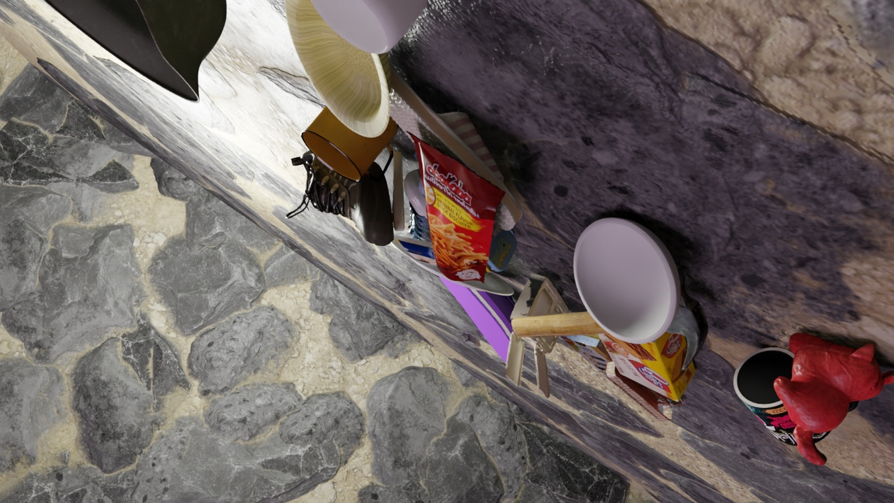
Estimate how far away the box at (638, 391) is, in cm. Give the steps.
Opposite edges: (605, 372), (672, 412)
Real span across the line of sight ~ 14.3 cm
Span in the image = sqrt((672 - 605)**2 + (412 - 372)**2) = 78 px
Focal length ~ 640 px
Depth = focal length * real span / span in the image = 640 * 14.3 / 78 = 117.3 cm
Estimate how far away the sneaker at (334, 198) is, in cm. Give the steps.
Opposite edges: (286, 215), (393, 215)
Real span across the line of sight ~ 16.0 cm
Span in the image = 393 - 286 = 107 px
Depth = focal length * real span / span in the image = 640 * 16.0 / 107 = 95.7 cm
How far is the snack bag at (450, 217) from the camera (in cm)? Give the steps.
Opposite edges: (424, 141), (451, 280)
Real span across the line of sight ~ 17.4 cm
Span in the image = sqrt((451 - 424)**2 + (280 - 141)**2) = 142 px
Depth = focal length * real span / span in the image = 640 * 17.4 / 142 = 78.4 cm
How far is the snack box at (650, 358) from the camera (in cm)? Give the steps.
Opposite edges: (599, 337), (698, 337)
Real span across the line of sight ~ 14.8 cm
Span in the image = 698 - 599 = 99 px
Depth = focal length * real span / span in the image = 640 * 14.8 / 99 = 95.7 cm
